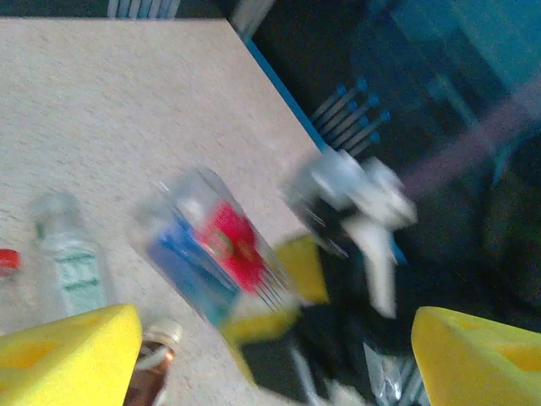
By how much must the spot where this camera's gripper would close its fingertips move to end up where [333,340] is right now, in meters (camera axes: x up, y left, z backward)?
(-0.033, -0.029, -0.066)

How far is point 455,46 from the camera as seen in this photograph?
48.5cm

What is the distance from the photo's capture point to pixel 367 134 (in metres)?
0.628

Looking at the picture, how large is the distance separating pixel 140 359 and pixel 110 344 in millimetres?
269

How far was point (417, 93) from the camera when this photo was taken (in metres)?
0.543

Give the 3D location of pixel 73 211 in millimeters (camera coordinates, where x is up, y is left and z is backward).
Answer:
(-9, 198, -330)

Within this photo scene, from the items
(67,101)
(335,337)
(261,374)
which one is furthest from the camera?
(67,101)

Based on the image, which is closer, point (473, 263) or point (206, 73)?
point (473, 263)

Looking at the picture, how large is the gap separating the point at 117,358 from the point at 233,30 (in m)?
0.724

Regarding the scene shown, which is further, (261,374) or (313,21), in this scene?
(313,21)

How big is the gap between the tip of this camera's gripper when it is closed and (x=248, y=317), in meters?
0.109

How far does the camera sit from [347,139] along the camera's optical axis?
66.0 centimetres

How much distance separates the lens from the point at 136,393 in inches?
11.03

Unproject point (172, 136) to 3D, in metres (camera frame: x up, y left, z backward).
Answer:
(0.096, 0.143, -0.480)

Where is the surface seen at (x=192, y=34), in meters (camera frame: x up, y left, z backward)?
(0.312, 0.145, -0.606)

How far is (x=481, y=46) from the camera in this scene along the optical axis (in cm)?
46.5

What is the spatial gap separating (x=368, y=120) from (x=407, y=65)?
0.371ft

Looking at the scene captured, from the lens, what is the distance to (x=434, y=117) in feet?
1.774

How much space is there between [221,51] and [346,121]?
0.276 metres

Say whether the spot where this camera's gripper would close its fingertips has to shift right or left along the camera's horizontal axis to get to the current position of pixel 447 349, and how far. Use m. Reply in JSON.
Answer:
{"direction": "right", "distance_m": 0.040}

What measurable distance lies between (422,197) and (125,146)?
0.504 metres

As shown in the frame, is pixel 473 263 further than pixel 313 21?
No

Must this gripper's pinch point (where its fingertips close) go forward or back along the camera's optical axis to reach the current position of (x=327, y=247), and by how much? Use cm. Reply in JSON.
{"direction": "forward", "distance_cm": 7.1}

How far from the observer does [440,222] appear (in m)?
0.597

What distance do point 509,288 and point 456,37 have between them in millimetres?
466

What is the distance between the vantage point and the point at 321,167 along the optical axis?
15.7 centimetres

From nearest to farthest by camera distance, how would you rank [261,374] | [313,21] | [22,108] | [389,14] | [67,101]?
1. [261,374]
2. [22,108]
3. [67,101]
4. [389,14]
5. [313,21]
